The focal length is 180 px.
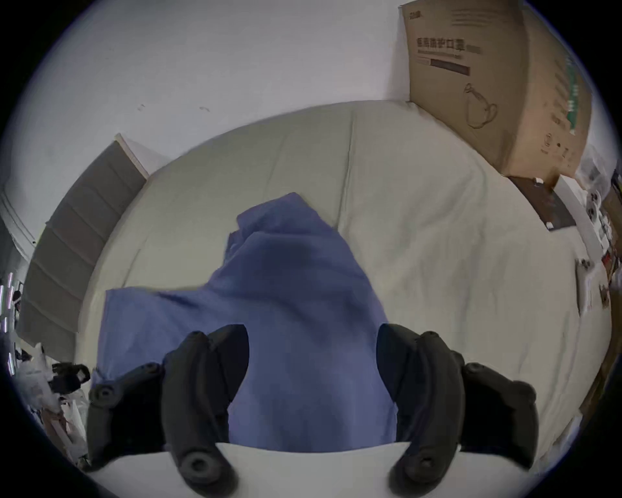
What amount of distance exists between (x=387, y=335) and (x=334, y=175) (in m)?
0.282

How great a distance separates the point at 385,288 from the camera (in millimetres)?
184

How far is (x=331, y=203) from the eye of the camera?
268 mm

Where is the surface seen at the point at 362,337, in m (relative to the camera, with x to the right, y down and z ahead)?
(0.050, 0.086, 0.160)

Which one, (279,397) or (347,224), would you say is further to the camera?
(347,224)

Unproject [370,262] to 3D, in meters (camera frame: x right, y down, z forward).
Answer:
(0.069, 0.015, 0.204)

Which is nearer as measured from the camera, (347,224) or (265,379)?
(265,379)

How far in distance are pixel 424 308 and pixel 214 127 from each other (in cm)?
99.9

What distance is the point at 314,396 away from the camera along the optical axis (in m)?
0.138

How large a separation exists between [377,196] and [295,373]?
25.4 cm

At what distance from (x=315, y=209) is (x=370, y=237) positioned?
9.3cm

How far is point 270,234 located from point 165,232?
0.298 metres

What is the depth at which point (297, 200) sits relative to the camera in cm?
27.7

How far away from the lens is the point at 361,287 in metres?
0.185

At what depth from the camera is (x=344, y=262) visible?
0.204m

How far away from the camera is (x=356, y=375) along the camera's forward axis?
0.467 ft

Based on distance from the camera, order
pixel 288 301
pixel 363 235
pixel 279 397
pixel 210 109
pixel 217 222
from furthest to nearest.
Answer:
pixel 210 109
pixel 217 222
pixel 363 235
pixel 288 301
pixel 279 397

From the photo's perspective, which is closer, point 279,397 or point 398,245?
point 279,397

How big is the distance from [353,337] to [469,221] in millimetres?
231

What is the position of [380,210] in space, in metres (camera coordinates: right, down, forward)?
(0.097, -0.054, 0.243)

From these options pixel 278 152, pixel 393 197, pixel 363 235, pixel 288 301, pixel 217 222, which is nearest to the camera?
pixel 288 301

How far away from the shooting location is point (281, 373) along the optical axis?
0.156 metres

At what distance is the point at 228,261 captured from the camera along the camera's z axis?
0.785 ft
